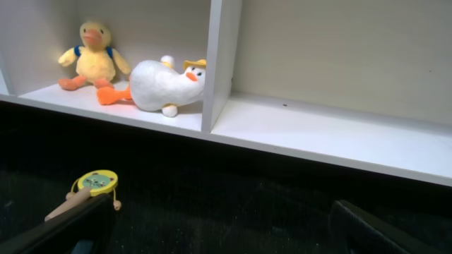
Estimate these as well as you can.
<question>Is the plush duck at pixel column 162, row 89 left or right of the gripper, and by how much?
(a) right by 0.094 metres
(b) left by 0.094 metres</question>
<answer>b</answer>
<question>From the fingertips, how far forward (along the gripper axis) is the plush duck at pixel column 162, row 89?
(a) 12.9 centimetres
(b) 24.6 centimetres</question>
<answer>b</answer>
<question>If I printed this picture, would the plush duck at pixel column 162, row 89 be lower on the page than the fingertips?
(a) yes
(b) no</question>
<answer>b</answer>
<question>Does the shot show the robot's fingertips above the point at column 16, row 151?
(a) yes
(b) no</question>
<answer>b</answer>
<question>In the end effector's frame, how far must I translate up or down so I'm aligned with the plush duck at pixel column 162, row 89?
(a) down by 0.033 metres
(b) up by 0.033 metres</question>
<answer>a</answer>
